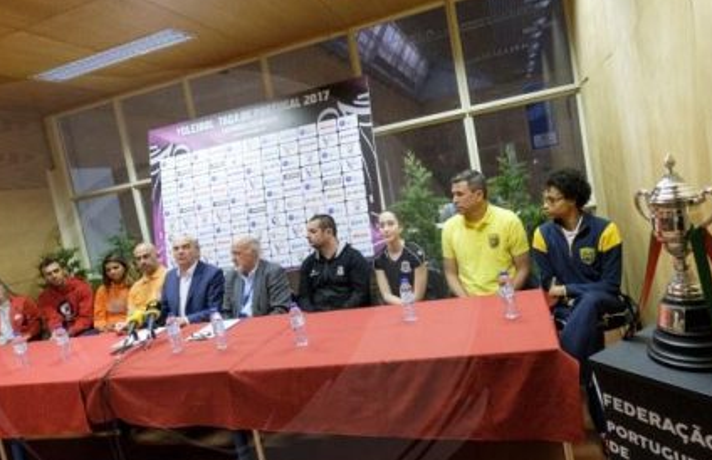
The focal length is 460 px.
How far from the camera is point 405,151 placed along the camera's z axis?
12.8ft

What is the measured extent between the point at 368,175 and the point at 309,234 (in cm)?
110

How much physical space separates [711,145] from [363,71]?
299 centimetres

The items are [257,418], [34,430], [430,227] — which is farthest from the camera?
[430,227]

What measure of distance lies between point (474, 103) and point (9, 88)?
12.7 ft

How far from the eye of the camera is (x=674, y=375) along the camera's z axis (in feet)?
2.76

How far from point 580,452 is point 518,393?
2.47 ft

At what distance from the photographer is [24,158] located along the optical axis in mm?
4713

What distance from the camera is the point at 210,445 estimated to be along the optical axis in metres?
2.60

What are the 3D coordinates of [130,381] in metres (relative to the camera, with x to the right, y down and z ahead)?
(-0.94, 0.63, 1.99)

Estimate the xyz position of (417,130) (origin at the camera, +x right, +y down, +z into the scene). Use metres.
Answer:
(0.53, -0.86, 3.97)

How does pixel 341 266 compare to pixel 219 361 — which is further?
pixel 341 266

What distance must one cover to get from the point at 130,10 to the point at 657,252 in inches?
126

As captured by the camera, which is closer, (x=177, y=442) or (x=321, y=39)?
(x=177, y=442)

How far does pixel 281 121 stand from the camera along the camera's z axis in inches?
159

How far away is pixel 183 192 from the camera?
175 inches

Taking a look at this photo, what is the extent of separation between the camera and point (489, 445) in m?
2.16

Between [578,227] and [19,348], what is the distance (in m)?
2.95

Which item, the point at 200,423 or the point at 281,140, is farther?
the point at 281,140

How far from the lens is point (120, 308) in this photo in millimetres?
3597

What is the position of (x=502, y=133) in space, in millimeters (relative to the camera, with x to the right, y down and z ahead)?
(1204, -787, 3729)

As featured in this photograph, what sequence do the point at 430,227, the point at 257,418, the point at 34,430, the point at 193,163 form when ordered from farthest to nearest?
the point at 193,163 → the point at 430,227 → the point at 34,430 → the point at 257,418

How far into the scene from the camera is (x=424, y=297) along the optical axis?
9.55 ft
